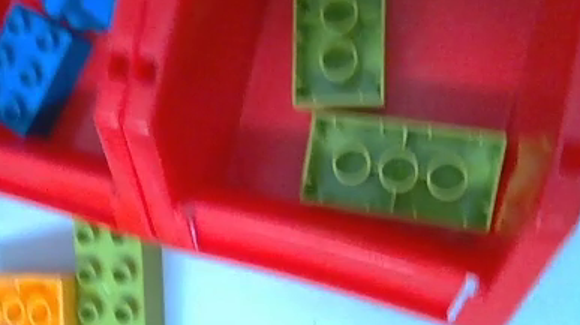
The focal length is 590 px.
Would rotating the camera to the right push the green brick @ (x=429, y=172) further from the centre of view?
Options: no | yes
no
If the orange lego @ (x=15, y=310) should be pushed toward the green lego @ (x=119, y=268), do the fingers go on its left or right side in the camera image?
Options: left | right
left
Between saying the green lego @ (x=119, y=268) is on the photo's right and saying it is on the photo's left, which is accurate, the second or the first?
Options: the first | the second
the second
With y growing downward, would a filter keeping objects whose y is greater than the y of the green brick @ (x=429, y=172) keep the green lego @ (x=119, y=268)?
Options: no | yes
yes
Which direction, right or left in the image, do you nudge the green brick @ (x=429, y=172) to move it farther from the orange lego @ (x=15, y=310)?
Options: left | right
right
